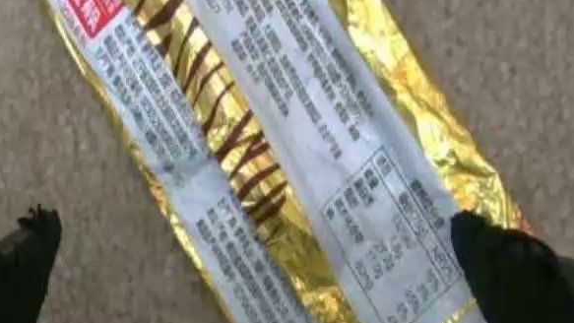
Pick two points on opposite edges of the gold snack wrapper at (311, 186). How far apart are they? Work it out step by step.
Real size: about 7.3 cm
Edge pixels: (191, 257), (447, 107)
Apparent size = sqrt((447 - 191)^2 + (257 - 107)^2) = 297 px
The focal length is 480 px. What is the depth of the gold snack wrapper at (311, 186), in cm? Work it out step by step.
Depth = focal length * real size / apparent size = 480 * 7.3 / 297 = 11.8 cm
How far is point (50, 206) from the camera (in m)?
0.13
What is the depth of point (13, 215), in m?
0.13
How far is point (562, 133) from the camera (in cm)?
12.9
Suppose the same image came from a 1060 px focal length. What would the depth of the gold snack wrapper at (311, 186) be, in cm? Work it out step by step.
Depth = focal length * real size / apparent size = 1060 * 7.3 / 297 = 26.1 cm
